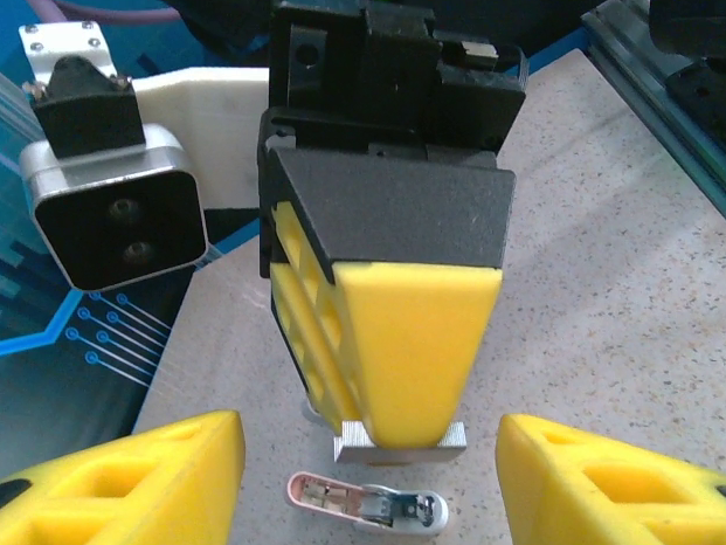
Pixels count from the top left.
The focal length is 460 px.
the point at (x=603, y=400) depth (cm): 29.2
distance between the point at (x=400, y=114) and the point at (x=603, y=400) (cm): 25.7
depth of the point at (x=540, y=343) (cm): 34.3
